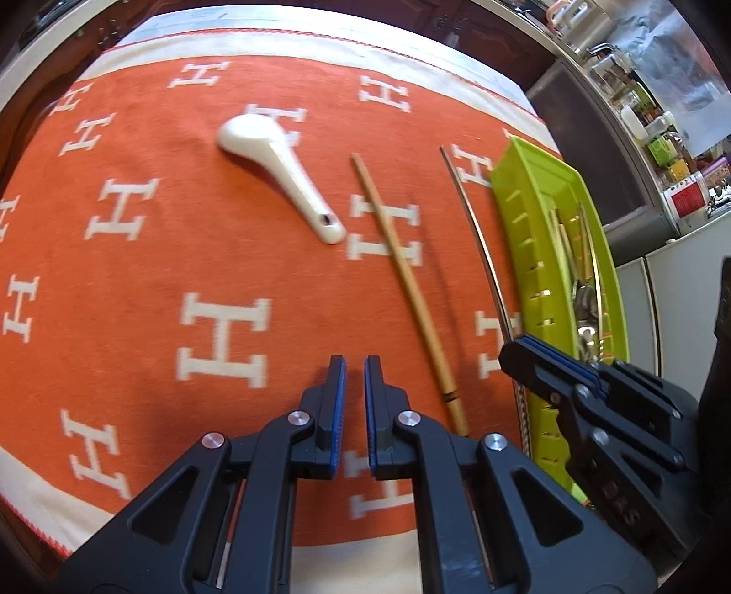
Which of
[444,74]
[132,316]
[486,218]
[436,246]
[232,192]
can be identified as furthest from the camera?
[444,74]

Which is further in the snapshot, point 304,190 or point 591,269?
point 591,269

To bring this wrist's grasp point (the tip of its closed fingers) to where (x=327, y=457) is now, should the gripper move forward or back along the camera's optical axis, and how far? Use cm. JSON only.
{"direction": "back", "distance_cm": 6.2}

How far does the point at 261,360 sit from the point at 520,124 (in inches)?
15.84

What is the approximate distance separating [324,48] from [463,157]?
0.189 m

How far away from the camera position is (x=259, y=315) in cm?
13.6

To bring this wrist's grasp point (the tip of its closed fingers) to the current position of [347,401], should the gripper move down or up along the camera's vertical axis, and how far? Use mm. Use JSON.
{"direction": "down", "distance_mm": 24}

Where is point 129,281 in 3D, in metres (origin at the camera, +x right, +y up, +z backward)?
(-0.126, 0.004, -0.118)

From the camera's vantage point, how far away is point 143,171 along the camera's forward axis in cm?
13.4

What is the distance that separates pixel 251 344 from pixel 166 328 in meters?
0.047

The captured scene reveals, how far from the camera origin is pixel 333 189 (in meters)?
0.169

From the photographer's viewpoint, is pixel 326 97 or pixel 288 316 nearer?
pixel 288 316

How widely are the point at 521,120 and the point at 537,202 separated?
0.236 meters

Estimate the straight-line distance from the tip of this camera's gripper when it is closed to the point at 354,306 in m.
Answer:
0.033

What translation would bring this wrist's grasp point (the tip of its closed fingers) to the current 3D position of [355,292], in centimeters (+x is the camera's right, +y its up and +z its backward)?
(-0.1, 3.2, -2.4)

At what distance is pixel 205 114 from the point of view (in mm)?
158

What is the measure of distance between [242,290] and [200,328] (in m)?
0.030

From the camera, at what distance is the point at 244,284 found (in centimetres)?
13.8

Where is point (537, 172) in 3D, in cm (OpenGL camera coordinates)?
(17.3, 11.1, -21.6)

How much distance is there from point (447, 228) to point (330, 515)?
7.68 inches

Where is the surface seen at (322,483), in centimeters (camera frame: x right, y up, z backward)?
(-1.9, -10.2, -12.0)

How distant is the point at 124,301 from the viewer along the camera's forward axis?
11.4 cm

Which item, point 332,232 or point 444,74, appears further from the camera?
point 444,74

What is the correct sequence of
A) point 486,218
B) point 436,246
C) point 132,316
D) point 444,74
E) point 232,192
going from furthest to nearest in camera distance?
point 444,74 → point 486,218 → point 436,246 → point 232,192 → point 132,316

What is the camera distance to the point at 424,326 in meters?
0.157

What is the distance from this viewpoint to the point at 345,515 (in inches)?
4.60

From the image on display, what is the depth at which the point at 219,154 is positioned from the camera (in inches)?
6.01
